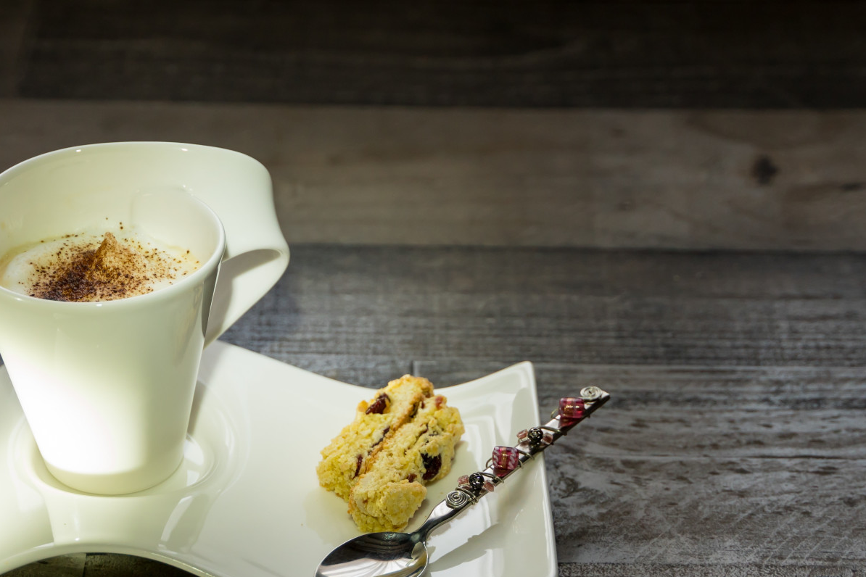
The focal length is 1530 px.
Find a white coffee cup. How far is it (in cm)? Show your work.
Pixel: (132, 341)
Edge pixels: (66, 483), (167, 143)
Span in the image = sqrt((167 - 66)**2 + (483 - 143)**2) = 355 px
True span ~ 12.2 cm
Depth = focal length * true span / span in the image = 1530 * 12.2 / 355 = 52.6 cm
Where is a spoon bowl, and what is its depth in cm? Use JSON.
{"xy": [373, 565], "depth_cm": 51.7}
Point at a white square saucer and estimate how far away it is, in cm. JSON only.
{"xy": [269, 500], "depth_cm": 54.6}
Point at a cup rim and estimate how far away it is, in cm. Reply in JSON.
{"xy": [109, 303], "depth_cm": 47.6}
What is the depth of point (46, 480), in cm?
54.4
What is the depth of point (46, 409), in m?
0.516
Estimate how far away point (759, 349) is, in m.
0.687
